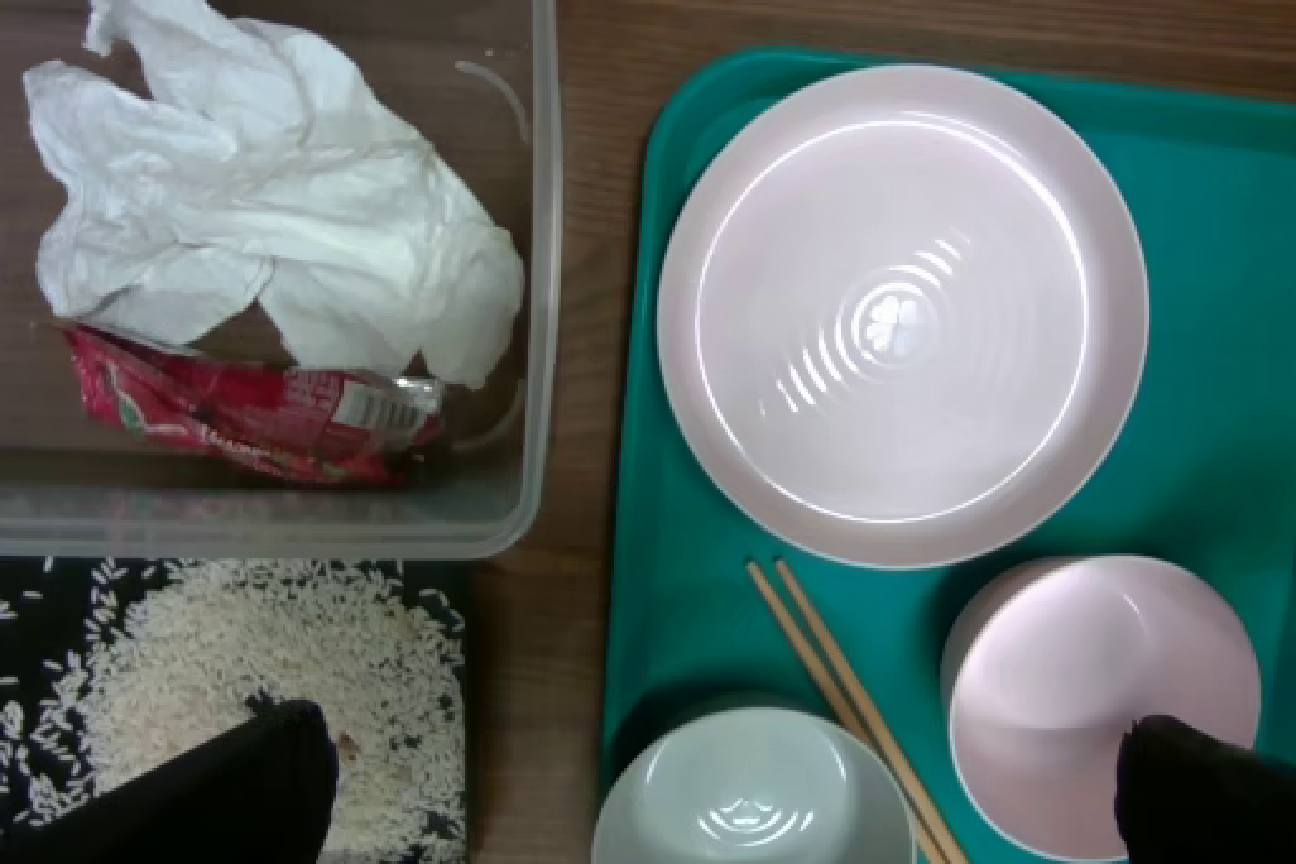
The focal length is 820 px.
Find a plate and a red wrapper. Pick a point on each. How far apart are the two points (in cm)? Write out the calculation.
Plate: at (905, 314), depth ≈ 32.3 cm
Red wrapper: at (309, 425), depth ≈ 29.9 cm
Difference in the image plane ≈ 22.7 cm
Depth difference = 32.3 − 29.9 = 2.4 cm
Straight-line distance = √(difference in the image plane² + depth difference²) = √(22.7² + 2.4²) = 22.8 cm
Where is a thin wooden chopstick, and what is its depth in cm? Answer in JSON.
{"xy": [837, 698], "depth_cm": 34.0}
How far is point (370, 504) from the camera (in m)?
0.28
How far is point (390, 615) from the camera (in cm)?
32.7
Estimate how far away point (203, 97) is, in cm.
27.8
